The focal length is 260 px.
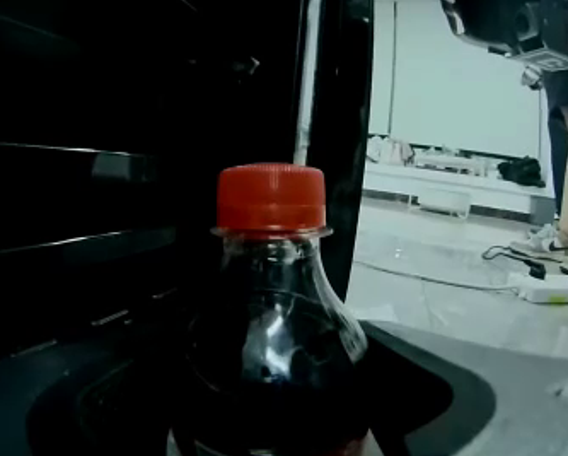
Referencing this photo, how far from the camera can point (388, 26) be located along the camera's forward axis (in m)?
2.56

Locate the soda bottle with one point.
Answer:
(266, 390)

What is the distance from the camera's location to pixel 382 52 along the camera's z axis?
268.2 centimetres

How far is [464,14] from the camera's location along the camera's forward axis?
13.9cm

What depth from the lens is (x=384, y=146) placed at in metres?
2.46

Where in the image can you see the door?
[333,11]

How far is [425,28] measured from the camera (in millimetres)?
2370

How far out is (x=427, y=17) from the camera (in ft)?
7.59

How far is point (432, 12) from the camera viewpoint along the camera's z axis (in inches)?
89.13
